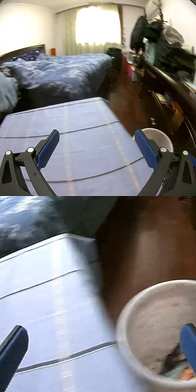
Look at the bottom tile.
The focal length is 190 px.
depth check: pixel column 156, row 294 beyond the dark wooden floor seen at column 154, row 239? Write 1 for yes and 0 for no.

0

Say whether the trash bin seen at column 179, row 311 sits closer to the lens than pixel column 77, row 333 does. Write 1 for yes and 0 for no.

0

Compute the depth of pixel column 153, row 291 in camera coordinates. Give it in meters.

0.379

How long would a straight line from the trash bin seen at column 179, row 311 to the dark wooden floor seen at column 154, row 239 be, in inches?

40.2

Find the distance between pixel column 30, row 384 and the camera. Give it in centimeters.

20.2

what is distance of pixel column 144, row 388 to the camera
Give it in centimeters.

18.1

